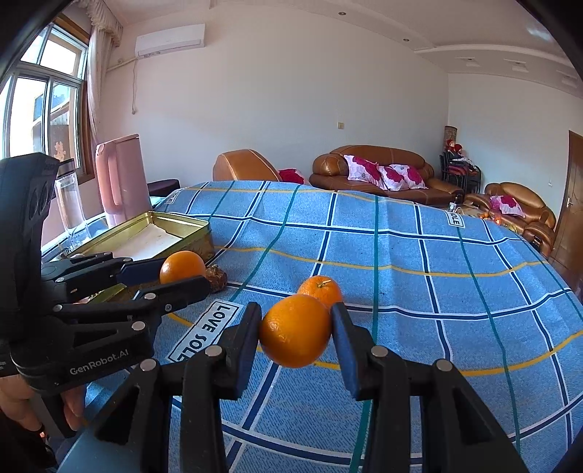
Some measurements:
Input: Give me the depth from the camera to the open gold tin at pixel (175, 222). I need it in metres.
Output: 0.357 m.
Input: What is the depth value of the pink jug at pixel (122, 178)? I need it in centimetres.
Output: 38.0 cm.
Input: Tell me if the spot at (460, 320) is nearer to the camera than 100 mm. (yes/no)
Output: No.
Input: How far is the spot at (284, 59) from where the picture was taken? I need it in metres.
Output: 1.913 m.
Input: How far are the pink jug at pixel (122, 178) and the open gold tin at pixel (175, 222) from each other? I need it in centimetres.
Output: 21.5 cm.
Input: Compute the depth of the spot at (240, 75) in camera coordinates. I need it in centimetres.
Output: 187.2 cm.
